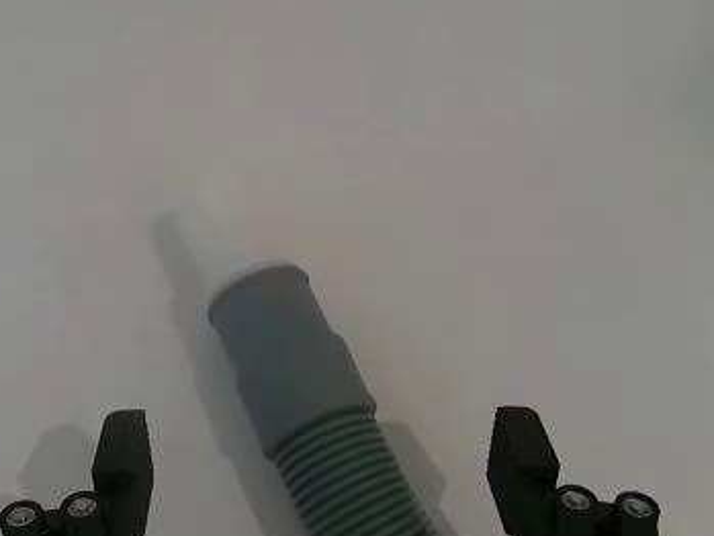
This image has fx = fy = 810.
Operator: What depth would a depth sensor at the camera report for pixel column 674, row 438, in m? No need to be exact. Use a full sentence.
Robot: Looking through the camera, pixel column 674, row 438 is about 0.22 m away.
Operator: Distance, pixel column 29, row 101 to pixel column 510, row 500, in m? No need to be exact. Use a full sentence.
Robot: In the real scene, pixel column 29, row 101 and pixel column 510, row 500 are separated by 0.18 m, point to point.
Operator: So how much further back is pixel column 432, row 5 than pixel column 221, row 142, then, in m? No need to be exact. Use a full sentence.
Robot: Pixel column 432, row 5 sits deeper in the scene than pixel column 221, row 142, by 0.04 m.
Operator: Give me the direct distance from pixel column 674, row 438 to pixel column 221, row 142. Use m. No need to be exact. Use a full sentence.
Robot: Measured point to point, pixel column 674, row 438 and pixel column 221, row 142 are 0.15 m apart.
